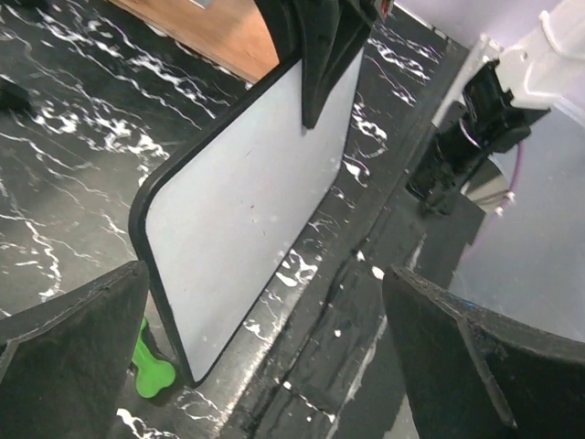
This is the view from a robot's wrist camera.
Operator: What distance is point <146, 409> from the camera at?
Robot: Its depth is about 0.343 m.
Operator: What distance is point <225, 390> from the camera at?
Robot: Its depth is about 0.371 m.
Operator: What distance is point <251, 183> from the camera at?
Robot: Its depth is about 0.244 m.
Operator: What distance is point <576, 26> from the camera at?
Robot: Its depth is about 0.363 m.
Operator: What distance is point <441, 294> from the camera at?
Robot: Its depth is about 0.107 m.
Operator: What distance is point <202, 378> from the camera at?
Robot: Its depth is about 0.310 m.
